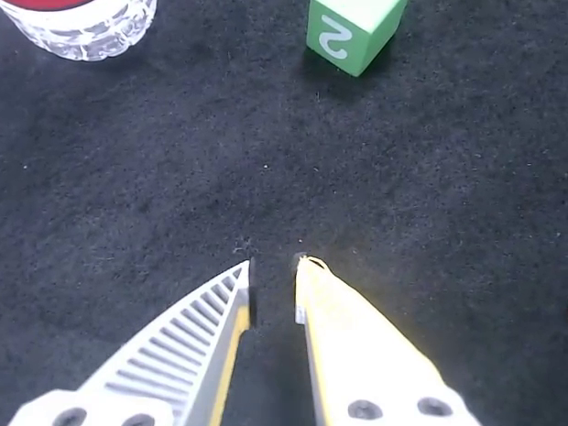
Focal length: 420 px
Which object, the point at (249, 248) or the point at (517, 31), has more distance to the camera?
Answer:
The point at (517, 31), it's more distant.
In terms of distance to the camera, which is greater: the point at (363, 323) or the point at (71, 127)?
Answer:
The farther one is the point at (71, 127).
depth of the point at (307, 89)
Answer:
172 millimetres from the camera.
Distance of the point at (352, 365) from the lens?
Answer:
I'd estimate 86 millimetres.
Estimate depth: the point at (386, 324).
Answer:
About 101 millimetres.
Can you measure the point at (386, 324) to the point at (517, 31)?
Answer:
It comes to 152 millimetres.
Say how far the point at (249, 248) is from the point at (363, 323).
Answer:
The distance is about 65 millimetres.
